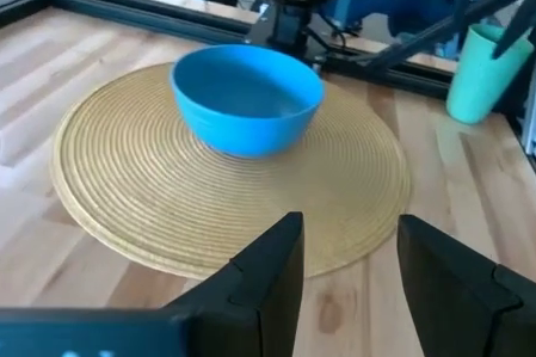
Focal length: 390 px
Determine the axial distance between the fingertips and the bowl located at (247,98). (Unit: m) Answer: 0.351 m.
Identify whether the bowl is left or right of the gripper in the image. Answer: It's left for the bowl.
